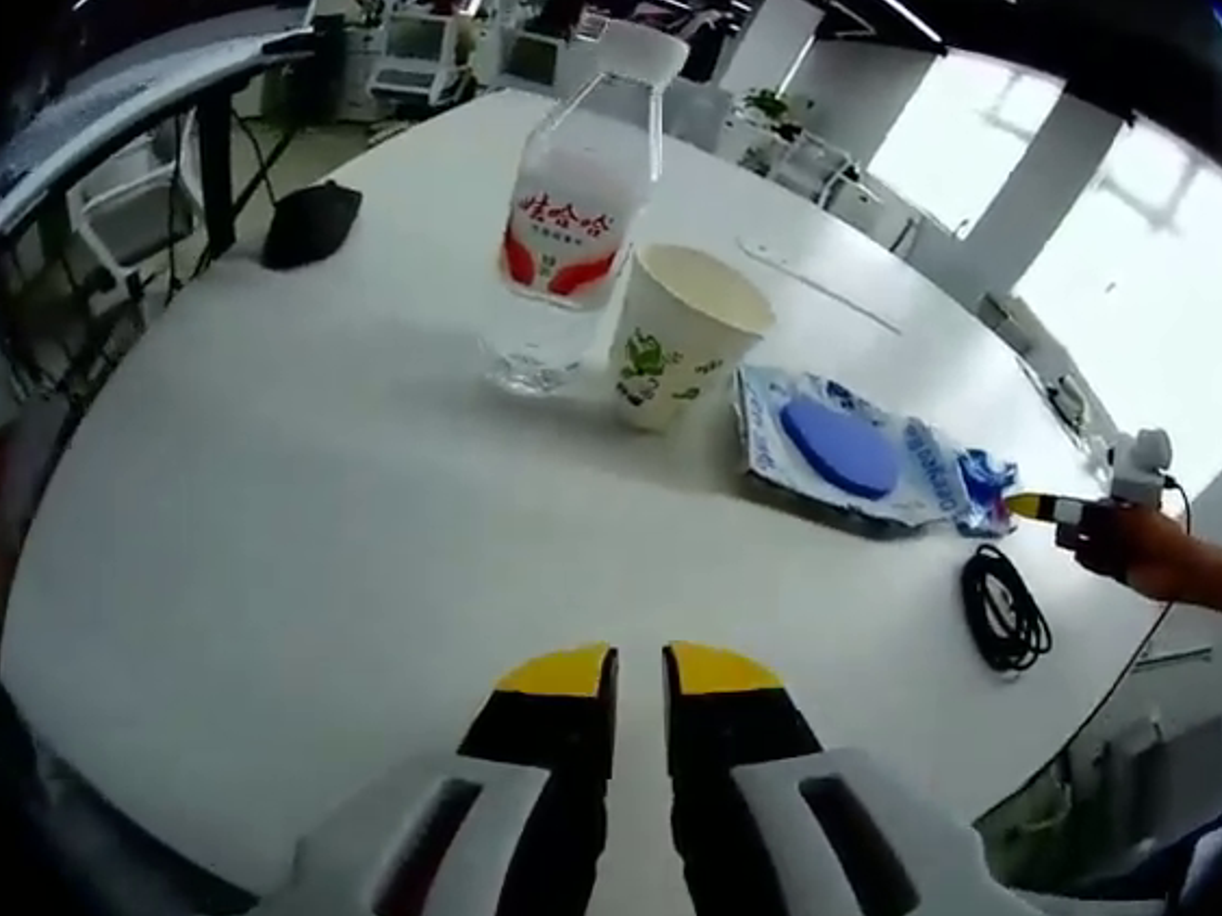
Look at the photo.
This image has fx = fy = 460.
Q1. How much is the width of the paper cup in mm? Tell me briefly.
A1. The paper cup: about 59 mm.

Q2. I'd like the distance from the camera to the paper cup. (in mm) Tell me briefly.
A2. Maybe 180 mm.

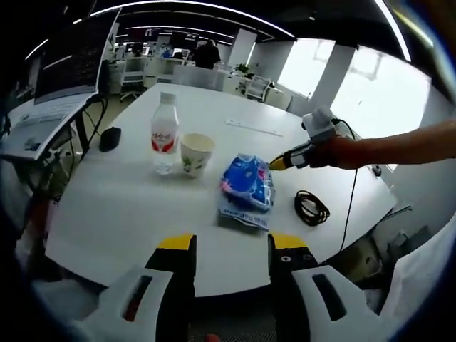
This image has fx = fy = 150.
Q3. I'd like the distance from the camera to the paper cup. (in mm) Tell me briefly.
A3. Maybe 274 mm.

